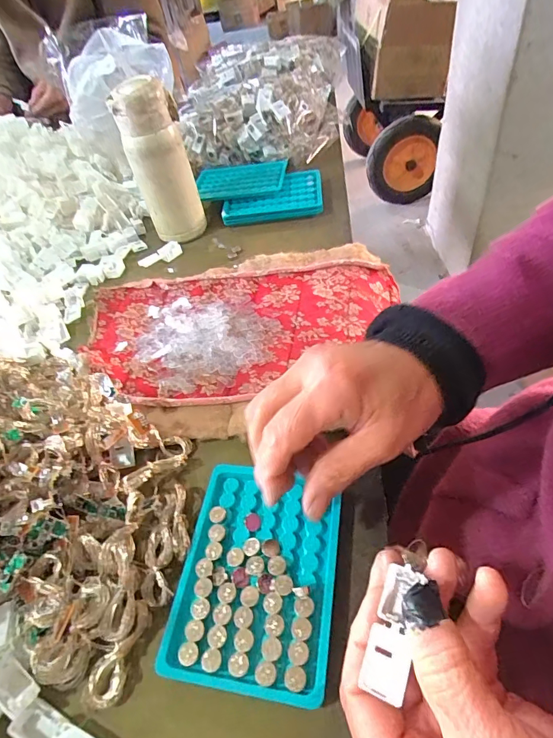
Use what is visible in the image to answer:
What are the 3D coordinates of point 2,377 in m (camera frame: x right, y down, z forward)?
(-0.223, 0.007, 0.348)

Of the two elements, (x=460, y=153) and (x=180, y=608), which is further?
(x=460, y=153)

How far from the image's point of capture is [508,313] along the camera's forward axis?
0.851 ft

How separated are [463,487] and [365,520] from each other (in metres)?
0.145

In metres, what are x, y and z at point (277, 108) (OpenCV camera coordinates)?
(0.001, -0.359, 0.591)

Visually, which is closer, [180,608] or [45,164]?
[180,608]

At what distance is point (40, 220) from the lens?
575 mm

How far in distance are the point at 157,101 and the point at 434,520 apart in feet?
1.664

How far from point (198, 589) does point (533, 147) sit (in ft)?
4.138

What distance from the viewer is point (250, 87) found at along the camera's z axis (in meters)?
0.613

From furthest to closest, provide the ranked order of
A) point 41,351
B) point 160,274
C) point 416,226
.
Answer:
1. point 416,226
2. point 160,274
3. point 41,351

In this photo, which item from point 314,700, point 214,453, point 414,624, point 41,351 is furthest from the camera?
point 41,351

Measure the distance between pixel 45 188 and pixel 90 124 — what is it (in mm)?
111

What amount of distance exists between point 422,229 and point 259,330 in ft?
4.871

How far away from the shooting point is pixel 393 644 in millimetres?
198

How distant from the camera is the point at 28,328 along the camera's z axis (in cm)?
47.4

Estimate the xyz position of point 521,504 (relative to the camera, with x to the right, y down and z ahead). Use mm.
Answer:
(196, 108, 341)

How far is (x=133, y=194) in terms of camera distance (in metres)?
0.627

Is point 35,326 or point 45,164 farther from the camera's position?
point 45,164

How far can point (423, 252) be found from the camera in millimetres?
1621

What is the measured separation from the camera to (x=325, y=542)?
27.8cm

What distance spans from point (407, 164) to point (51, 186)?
1.510 m

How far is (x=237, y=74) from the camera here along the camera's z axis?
71.8 cm
